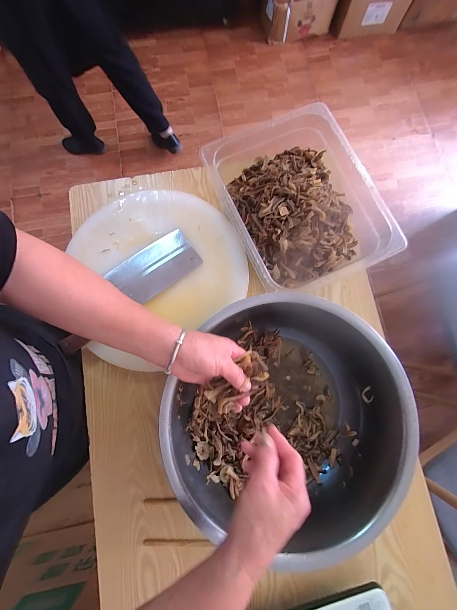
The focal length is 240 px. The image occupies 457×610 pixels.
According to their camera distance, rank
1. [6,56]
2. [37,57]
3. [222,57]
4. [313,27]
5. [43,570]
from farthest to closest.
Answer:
[313,27], [222,57], [6,56], [37,57], [43,570]

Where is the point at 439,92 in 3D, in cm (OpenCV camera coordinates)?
(131.5, -132.2, 150.7)

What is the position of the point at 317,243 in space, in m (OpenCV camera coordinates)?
(0.172, -0.120, 0.470)

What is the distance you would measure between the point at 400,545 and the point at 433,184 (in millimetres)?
1643

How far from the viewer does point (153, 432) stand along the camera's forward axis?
45.4cm

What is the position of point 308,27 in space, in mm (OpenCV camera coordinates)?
(527, -1833, 1603)

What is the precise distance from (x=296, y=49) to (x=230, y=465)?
2.271 meters

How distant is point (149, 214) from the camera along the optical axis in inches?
19.84

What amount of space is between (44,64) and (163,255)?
3.744 ft

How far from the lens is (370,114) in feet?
4.723

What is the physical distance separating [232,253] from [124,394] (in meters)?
0.343

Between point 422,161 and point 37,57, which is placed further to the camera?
point 422,161

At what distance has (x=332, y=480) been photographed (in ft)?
1.350

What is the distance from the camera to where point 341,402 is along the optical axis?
1.494 feet

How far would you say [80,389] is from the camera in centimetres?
46.6

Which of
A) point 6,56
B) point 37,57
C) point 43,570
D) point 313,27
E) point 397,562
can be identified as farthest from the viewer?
point 313,27

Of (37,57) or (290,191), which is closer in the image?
(290,191)

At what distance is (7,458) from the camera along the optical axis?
19.7 centimetres

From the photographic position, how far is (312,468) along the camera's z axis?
1.397ft

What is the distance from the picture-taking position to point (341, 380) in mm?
458

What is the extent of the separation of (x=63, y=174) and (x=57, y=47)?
523 millimetres

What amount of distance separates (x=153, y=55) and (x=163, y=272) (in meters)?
1.689

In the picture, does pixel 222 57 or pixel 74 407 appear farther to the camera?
pixel 222 57
